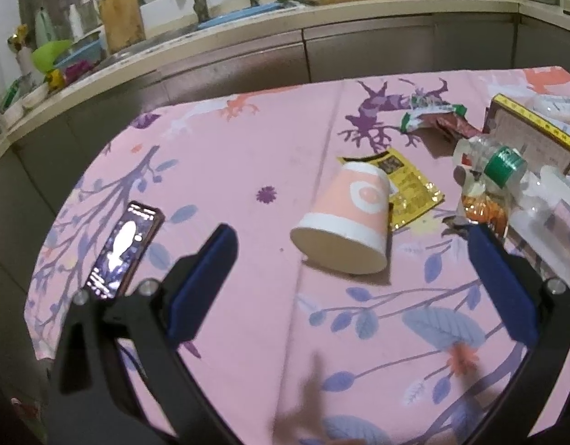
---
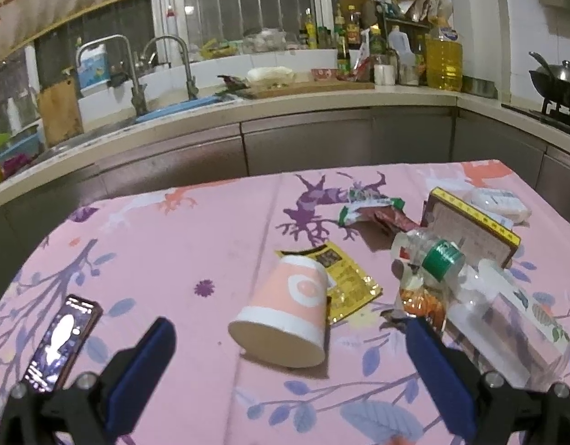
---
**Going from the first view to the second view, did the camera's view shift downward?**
no

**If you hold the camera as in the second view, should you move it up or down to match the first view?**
down

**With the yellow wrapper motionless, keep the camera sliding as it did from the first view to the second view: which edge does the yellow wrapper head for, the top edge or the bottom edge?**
the bottom edge

